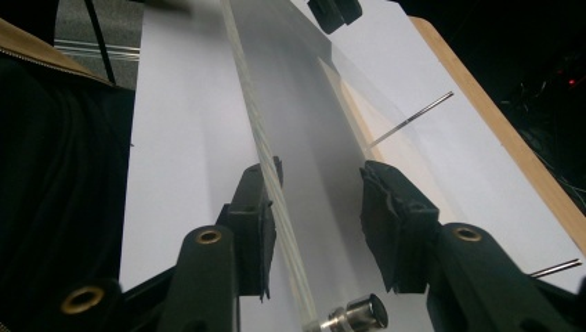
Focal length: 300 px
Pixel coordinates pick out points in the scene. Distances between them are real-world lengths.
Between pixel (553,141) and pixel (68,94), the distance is 207 cm.
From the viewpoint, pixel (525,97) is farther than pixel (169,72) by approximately 123 cm.
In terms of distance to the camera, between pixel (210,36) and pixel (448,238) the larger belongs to pixel (210,36).
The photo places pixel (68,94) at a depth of 34 cm.
